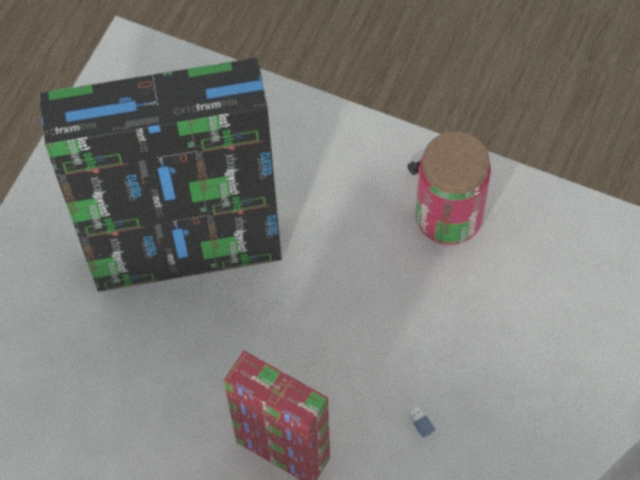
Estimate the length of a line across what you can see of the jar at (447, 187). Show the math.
True span ≈ 7.1 cm
Endpoints: (418, 184), (487, 191)
Apparent span = √((487 − 418)² + (191 − 184)²) = 69 px
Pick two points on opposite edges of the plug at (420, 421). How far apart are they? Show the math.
True span ≈ 3.1 cm
Endpoints: (413, 409), (429, 434)
Apparent span = √((429 − 413)² + (434 − 409)²) = 30 px
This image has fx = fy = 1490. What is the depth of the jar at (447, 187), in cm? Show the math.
Depth = focal length × true span / apparent span = 1490 × 7.1 / 69 = 153.3 cm
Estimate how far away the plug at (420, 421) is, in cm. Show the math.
Depth = focal length × true span / apparent span = 1490 × 3.1 / 30 = 154.0 cm
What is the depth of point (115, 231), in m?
1.48
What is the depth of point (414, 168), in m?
1.64
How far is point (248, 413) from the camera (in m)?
1.41
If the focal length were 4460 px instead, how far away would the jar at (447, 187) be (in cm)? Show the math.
Depth = focal length × true span / apparent span = 4460 × 7.1 / 69 = 458.9 cm
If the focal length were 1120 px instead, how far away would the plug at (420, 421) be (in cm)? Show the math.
Depth = focal length × true span / apparent span = 1120 × 3.1 / 30 = 115.7 cm
